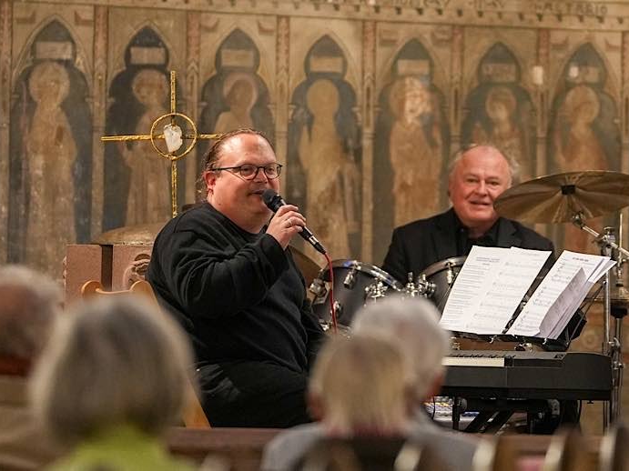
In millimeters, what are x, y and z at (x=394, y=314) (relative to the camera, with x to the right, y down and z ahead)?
(159, 156, 4704)

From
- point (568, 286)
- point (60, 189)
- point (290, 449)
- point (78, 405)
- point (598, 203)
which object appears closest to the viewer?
point (78, 405)

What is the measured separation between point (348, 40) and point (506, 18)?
128 cm

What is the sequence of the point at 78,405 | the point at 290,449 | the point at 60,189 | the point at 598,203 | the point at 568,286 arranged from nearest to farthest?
the point at 78,405, the point at 290,449, the point at 568,286, the point at 598,203, the point at 60,189

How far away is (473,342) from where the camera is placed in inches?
521

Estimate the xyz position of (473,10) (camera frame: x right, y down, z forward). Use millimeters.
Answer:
(1241, -1756, 18526)

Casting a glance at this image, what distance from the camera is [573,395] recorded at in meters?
9.84

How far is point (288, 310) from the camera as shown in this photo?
379 inches

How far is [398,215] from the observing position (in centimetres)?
1815

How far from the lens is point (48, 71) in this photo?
699 inches

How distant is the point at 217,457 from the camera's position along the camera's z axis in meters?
5.63

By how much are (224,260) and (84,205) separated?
28.0 feet

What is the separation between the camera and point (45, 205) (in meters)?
17.6

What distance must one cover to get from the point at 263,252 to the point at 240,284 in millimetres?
151

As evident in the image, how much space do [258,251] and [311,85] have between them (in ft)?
30.5

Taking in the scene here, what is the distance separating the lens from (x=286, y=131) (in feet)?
59.2

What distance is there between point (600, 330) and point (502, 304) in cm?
742

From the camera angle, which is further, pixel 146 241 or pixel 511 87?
pixel 511 87

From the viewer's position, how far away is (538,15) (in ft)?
61.1

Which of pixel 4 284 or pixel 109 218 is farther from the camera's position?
pixel 109 218

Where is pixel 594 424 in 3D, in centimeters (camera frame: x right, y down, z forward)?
(214, 144, 1812)

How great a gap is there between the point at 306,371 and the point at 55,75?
8319 millimetres

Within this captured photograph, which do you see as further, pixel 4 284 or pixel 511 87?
pixel 511 87
